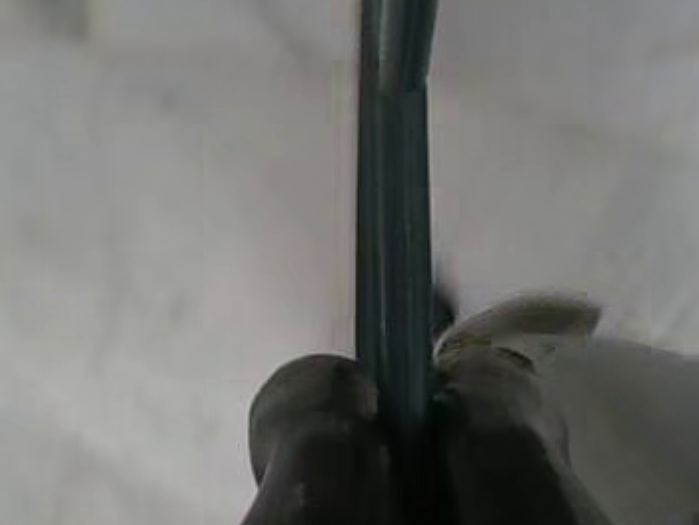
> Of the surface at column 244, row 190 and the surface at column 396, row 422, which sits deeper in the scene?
surface at column 244, row 190
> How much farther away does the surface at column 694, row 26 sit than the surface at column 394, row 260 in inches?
20.3
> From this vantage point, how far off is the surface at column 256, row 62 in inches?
24.0
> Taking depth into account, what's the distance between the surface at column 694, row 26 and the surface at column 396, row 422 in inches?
24.0
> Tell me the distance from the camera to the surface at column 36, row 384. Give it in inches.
24.3
